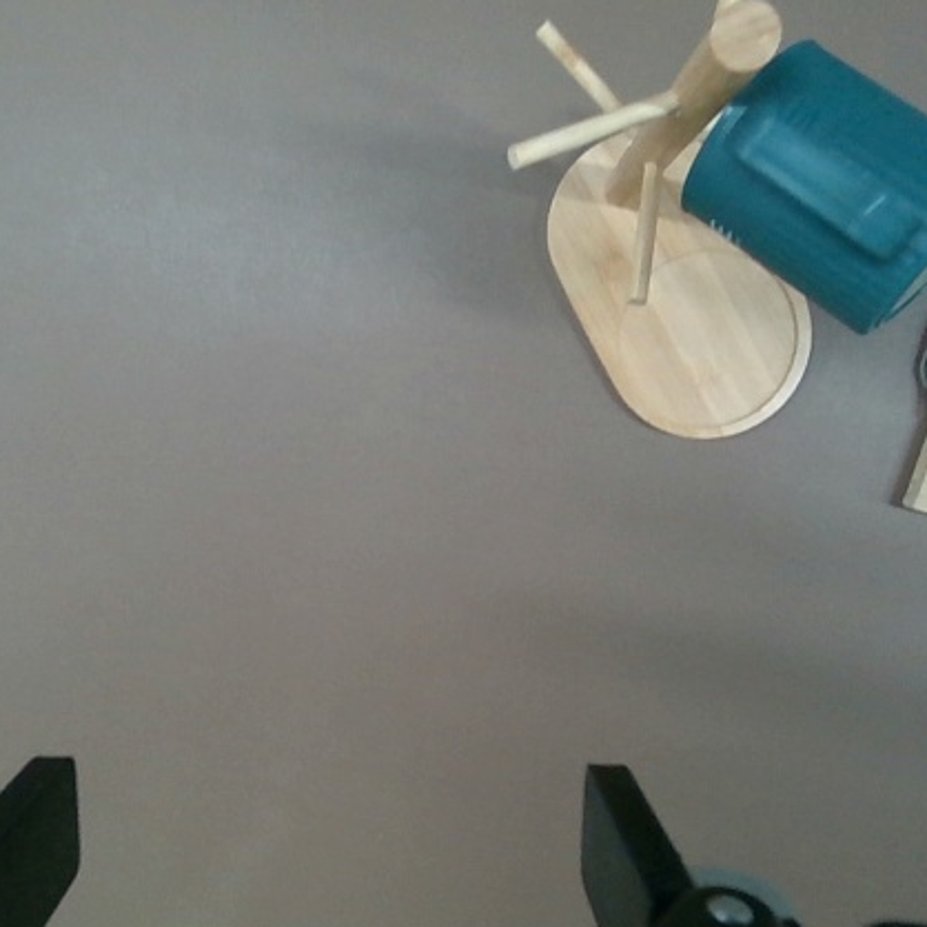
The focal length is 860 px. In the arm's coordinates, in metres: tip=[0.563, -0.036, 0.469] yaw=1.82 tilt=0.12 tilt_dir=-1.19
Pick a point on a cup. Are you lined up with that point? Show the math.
Cup: pixel (843, 158)
Where the gripper would land: (448, 505)
Offset right in the image ≈ 0.161 m
Offset up in the image ≈ 0.163 m
Image right, in the arm's axes = (cos(yaw), sin(yaw)) = (cos(1.82), sin(1.82)) = (-0.247, 0.969)
Image up, in the arm's axes = (-sin(yaw), cos(yaw)) = (-0.969, -0.247)
Move = offset right × image right + offset up × image up = 0.161 × (-0.247, 0.969) + 0.163 × (-0.969, -0.247) = (-0.198, 0.116) m
Goal = tip + move = (0.563, -0.036) + (-0.198, 0.116) = (0.365, 0.080) m
Distance to move = √((-0.198)² + 0.116²) = 0.229 m
Lined up (within 0.02 m)? 0.229 ≥ 0.02, so no
